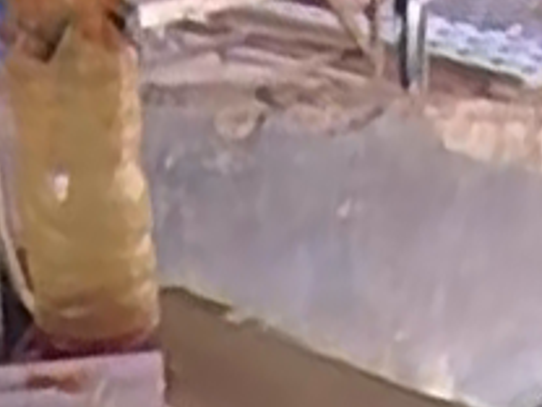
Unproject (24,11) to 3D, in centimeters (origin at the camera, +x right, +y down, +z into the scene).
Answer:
(-16.1, -12.5, 115.9)

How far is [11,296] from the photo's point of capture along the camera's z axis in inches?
48.39

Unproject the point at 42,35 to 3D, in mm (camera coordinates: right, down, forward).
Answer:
(-143, -105, 1112)

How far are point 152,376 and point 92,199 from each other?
138mm

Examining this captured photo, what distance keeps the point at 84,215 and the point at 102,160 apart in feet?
0.134

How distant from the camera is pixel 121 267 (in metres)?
1.195

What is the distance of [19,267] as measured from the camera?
4.001 feet

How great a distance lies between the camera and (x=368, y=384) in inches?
46.90

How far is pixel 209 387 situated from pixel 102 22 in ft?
0.816

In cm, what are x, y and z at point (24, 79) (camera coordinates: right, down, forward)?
(-15.9, -8.0, 114.1)

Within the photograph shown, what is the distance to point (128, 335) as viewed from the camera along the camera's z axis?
116.9 cm

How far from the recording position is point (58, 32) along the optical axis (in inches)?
43.26

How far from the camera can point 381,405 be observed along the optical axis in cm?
115.1

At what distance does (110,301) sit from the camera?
118.1 cm

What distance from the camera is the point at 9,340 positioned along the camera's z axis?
4.107ft
